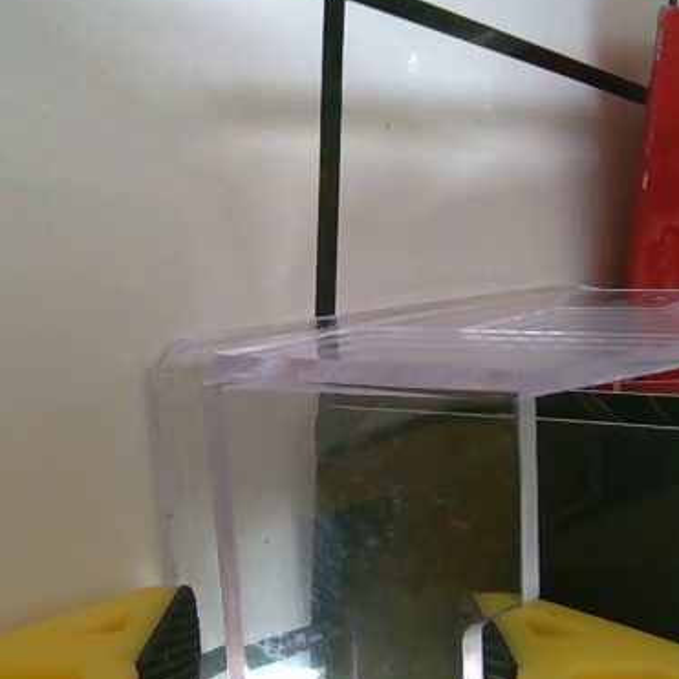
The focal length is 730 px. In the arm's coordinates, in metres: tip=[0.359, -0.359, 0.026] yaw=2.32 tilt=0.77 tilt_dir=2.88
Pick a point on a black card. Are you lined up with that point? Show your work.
Black card: at (650, 537)
Where the gripper would land if lowered vertically: (256, 582)
Offset right in the image: about 0.021 m
Offset up in the image: about 0.014 m
Image right, in the arm's axes = (cos(yaw), sin(yaw)) = (cos(2.32), sin(2.32)) = (-0.681, 0.732)
Image up, in the arm's axes = (-sin(yaw), cos(yaw)) = (-0.732, -0.681)
Move = offset right * image right + offset up * image up = 0.021 * (-0.681, 0.732) + 0.014 * (-0.732, -0.681) = (-0.025, 0.006) m
New position = tip + move = (0.359, -0.359) + (-0.025, 0.006) = (0.334, -0.353) m
Distance to move = sqrt((-0.025)^2 + 0.006^2) = 0.026 m
Lined up (within 0.02 m)? 0.026 >= 0.02, so no
